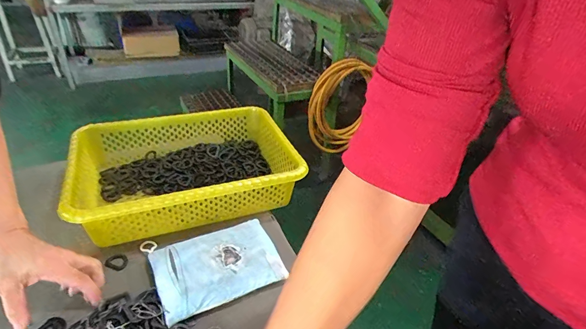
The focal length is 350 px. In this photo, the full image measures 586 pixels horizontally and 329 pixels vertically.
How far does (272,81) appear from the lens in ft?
4.530

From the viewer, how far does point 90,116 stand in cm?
248.6

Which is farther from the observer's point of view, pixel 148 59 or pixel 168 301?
pixel 148 59

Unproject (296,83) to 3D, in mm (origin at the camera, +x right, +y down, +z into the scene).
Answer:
(14, -325, 1398)

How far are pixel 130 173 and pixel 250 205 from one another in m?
0.251

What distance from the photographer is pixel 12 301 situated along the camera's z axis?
1.290 feet

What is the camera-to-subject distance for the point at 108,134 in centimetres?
64.0

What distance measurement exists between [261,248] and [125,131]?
365 mm

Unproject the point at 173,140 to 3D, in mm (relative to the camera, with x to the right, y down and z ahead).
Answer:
(-242, -48, 702)

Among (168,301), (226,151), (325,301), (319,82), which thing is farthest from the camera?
(319,82)

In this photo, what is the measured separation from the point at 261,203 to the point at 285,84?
0.882 m

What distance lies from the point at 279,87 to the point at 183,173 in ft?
2.625

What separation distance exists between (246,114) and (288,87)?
0.670m

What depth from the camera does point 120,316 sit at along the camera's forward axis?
40.5cm

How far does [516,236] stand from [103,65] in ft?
9.317

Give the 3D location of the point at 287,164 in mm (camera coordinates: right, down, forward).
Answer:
(-10, 0, 627)

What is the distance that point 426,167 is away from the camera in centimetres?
27.3

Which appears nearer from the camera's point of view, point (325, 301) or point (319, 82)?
point (325, 301)

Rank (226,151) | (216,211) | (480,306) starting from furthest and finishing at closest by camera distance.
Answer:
(226,151), (216,211), (480,306)

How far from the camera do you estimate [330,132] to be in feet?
5.066

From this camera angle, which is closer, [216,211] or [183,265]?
[183,265]

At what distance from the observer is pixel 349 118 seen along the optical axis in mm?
2042

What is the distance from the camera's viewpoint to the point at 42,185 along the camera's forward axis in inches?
22.69
